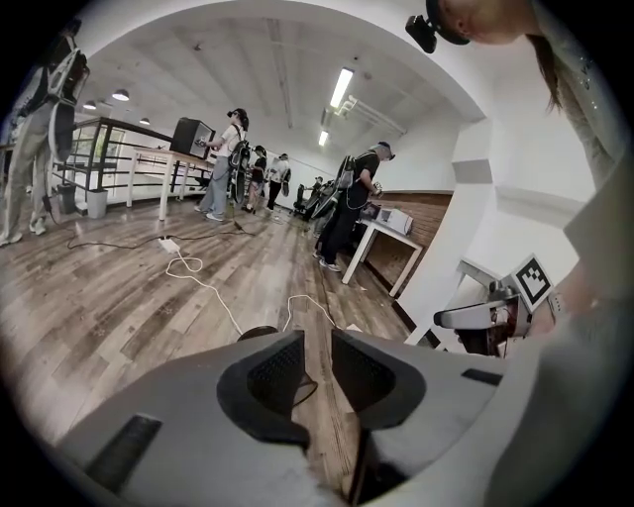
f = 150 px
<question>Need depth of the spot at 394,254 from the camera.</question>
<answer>2037 millimeters</answer>
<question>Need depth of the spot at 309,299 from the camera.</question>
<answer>1135 millimeters</answer>
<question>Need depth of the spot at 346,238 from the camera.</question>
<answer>1792 millimeters</answer>
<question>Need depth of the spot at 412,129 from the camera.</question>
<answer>2051 millimeters</answer>
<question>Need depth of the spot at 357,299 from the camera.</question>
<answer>1415 millimeters</answer>
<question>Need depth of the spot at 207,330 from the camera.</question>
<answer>564 millimeters</answer>
